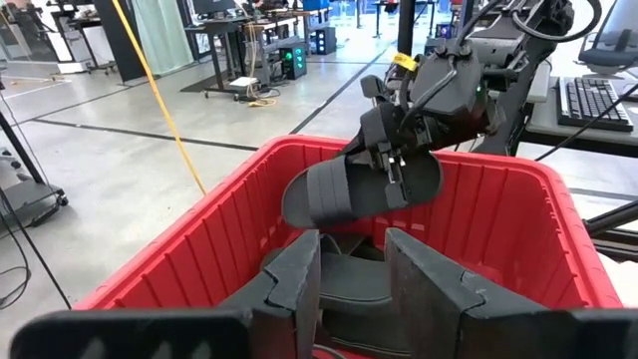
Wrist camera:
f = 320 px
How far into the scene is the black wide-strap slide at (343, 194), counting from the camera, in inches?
17 inches

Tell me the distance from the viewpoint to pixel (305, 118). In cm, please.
343 centimetres

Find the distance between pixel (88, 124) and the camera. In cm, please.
355 centimetres

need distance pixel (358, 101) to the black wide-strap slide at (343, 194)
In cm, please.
349 centimetres

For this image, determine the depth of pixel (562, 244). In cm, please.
33 centimetres

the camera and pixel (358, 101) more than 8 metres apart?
No

